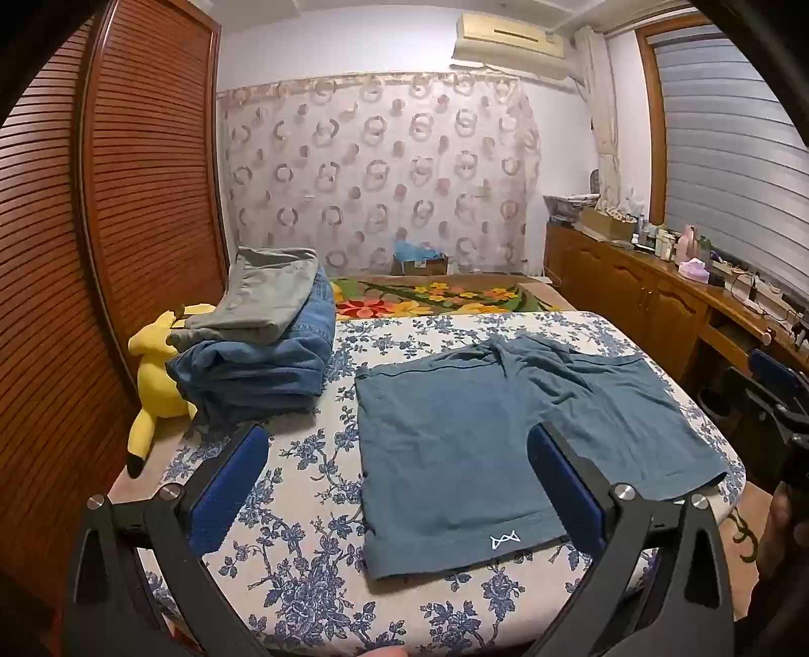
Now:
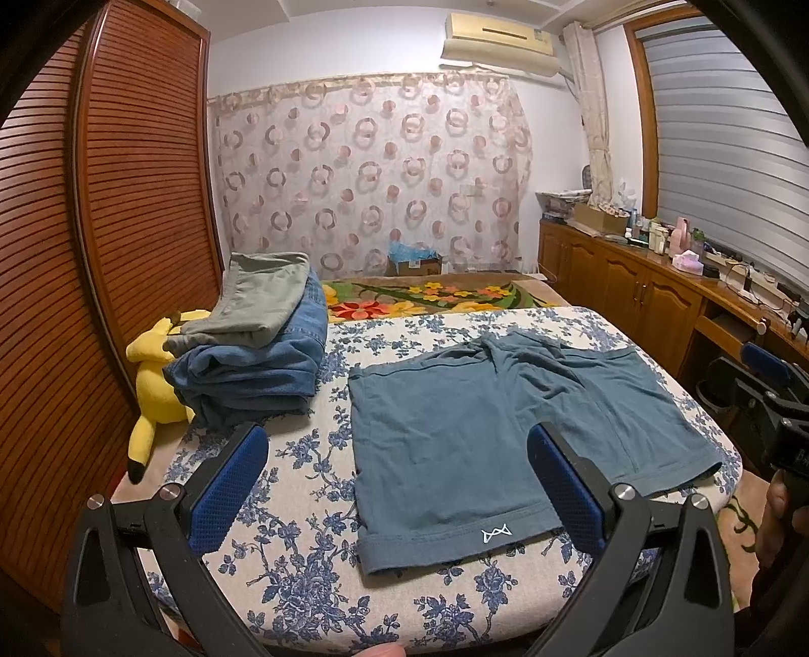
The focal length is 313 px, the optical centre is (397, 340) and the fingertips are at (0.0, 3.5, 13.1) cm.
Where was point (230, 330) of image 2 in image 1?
[236, 326]
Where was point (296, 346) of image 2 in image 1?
[303, 344]
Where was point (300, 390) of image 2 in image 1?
[306, 389]
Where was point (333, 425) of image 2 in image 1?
[340, 425]
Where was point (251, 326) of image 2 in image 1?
[257, 322]
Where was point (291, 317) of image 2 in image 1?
[299, 314]
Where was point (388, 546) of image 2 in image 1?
[395, 551]
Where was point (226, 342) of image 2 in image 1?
[231, 338]
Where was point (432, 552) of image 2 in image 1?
[440, 558]
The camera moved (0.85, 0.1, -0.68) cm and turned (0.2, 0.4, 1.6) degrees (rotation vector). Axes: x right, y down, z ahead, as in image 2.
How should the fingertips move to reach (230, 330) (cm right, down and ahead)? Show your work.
In image 1: (236, 326)
Lens distortion: too large to triangulate
Estimated depth ≈ 29.2 cm
Right of the camera ≈ -17.4 cm
Down from the camera ≈ -1.0 cm
Offset = (right, down, depth) − fingertips = (-17.4, -1.0, 29.2) − (0.0, 3.5, 13.1) = (-17.4, -4.5, 16.1) cm
Between the fingers? no
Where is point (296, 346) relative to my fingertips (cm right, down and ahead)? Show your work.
In image 1: (303, 344)
Lens distortion: small
Corrected for the turn = (303, 344) rotated by (-0.2, -0.4, -1.6) degrees = (301, 348)
Disparity in x = 301 − 296 = 5 px, too small to triangulate
Estimated depth ≈ 32.4 cm
Right of the camera ≈ -10.9 cm
Down from the camera ≈ 0.7 cm
Offset = (right, down, depth) − fingertips = (-10.9, 0.7, 32.4) − (0.0, 3.5, 13.1) = (-10.9, -2.8, 19.3) cm
Between the fingers? no
